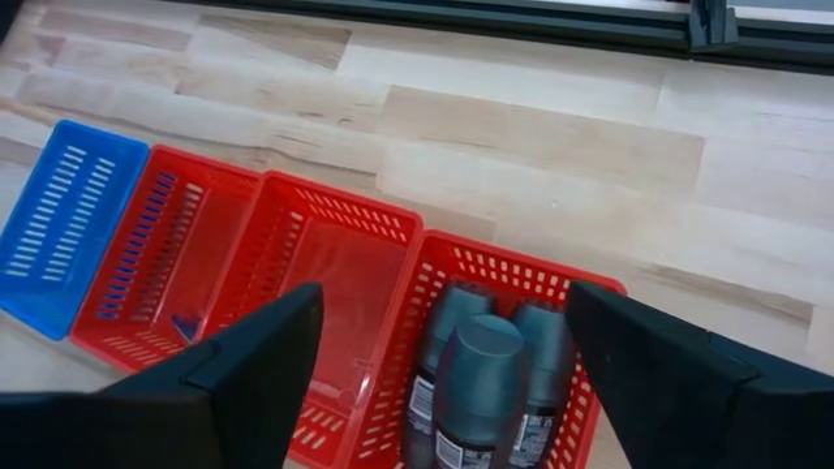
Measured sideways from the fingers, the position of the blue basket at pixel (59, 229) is 317 millimetres to the left.
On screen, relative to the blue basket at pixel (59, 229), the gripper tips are lower.
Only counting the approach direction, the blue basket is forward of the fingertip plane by 241 millimetres.
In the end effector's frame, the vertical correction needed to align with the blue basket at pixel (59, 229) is 68 millimetres down.
